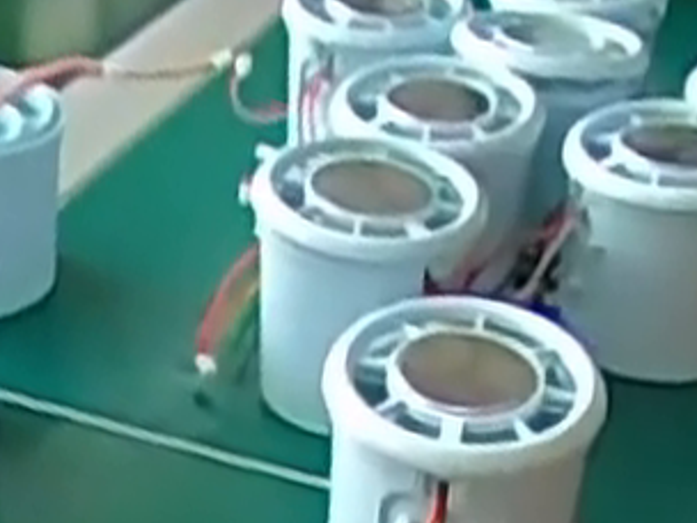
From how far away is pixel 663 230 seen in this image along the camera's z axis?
461 millimetres

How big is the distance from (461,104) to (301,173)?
0.068m

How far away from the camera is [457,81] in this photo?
0.505 meters

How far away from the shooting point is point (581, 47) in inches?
20.61

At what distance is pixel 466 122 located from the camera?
0.486 m

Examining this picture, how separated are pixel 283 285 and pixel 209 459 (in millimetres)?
46

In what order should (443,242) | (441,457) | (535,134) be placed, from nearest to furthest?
(441,457) < (443,242) < (535,134)

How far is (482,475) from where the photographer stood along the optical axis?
356 mm

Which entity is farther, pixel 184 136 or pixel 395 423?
pixel 184 136

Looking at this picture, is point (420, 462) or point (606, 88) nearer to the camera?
point (420, 462)

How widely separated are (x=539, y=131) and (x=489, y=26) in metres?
0.066

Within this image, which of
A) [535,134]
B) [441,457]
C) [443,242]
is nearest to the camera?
[441,457]

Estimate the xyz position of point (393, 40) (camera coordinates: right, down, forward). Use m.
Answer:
(0.013, -0.065, 0.539)

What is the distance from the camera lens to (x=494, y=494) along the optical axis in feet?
1.174

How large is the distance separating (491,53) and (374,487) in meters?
0.188

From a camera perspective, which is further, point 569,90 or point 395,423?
point 569,90

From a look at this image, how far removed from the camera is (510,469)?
356mm

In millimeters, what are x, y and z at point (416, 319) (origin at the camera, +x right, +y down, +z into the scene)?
(15, 13, 395)

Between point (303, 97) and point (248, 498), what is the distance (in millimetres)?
161

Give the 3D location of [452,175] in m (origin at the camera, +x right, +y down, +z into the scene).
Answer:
(0.026, -0.021, 0.455)

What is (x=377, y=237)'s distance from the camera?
428 mm

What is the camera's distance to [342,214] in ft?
1.414
